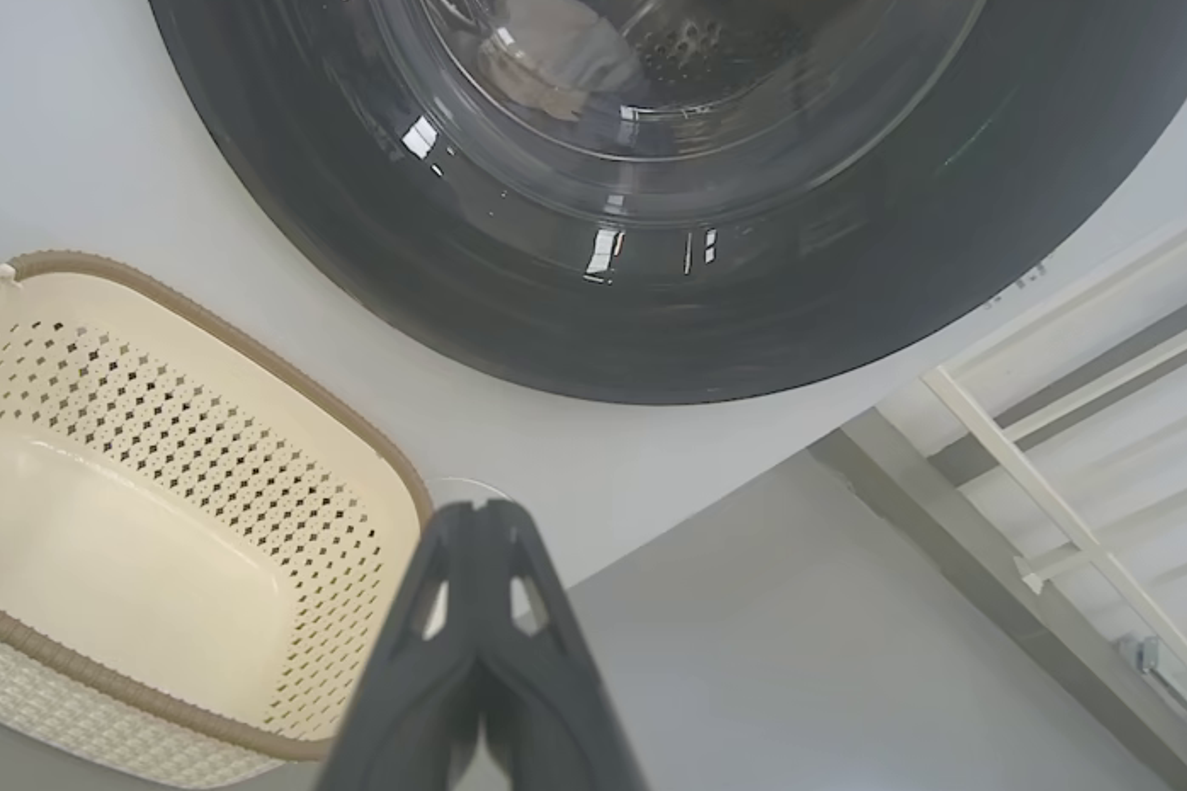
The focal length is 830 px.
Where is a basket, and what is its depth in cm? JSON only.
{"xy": [130, 534], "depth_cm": 51.8}
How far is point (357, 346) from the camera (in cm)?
51.5
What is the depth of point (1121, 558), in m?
1.391
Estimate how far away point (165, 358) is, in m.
0.490
